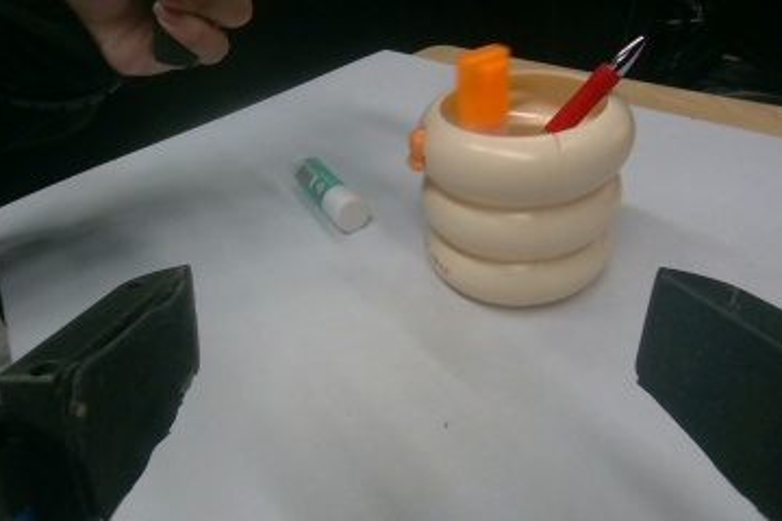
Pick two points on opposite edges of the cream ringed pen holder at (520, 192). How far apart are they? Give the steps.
Actual span: about 12.7 cm
Edges: (521, 72), (521, 305)
Span in the image = 305 - 72 = 233 px
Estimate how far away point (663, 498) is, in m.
0.175
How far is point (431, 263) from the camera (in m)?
0.296
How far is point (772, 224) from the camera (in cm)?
27.4
